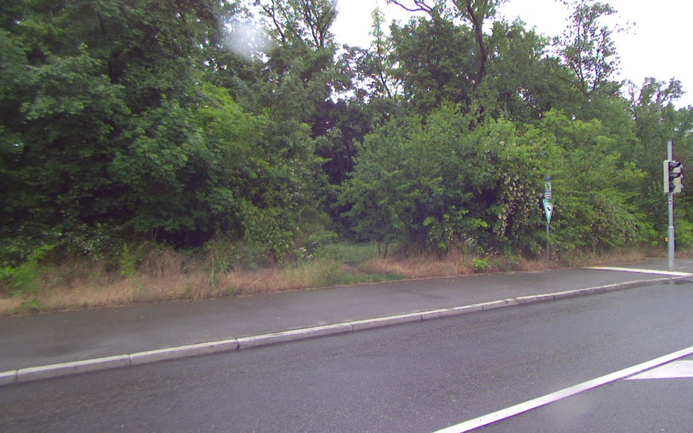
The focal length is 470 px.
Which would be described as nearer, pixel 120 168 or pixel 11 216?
pixel 120 168

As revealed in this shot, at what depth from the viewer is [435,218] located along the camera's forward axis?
45.7 feet

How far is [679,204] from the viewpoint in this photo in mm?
21293

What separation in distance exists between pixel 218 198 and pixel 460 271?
6.51m

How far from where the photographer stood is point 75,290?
968cm

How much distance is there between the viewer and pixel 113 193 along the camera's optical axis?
35.9 feet

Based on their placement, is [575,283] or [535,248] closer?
[575,283]

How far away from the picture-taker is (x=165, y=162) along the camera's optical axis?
10.2m

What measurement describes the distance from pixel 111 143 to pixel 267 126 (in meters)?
3.68

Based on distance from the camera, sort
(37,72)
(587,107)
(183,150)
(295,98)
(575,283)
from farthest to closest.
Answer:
(587,107), (295,98), (183,150), (575,283), (37,72)

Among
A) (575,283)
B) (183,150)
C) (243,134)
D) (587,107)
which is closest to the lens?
(575,283)

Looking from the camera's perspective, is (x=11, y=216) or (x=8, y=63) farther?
(x=11, y=216)

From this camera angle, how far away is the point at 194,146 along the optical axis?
10625 mm

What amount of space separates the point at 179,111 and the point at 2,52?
3.30 meters

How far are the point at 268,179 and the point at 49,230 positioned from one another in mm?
4818

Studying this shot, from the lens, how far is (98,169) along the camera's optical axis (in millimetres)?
10598

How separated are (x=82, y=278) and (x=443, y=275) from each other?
8.64 meters

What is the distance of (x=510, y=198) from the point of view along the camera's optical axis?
44.4 feet

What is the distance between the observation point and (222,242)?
39.3 feet

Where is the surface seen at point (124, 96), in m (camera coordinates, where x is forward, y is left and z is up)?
(11.20, 5.02, 2.64)

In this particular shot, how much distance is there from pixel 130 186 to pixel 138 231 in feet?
6.55

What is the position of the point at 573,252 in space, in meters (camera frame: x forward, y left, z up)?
(15.49, -7.74, -1.20)

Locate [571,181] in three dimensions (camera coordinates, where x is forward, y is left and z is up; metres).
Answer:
(17.34, -8.60, 1.27)
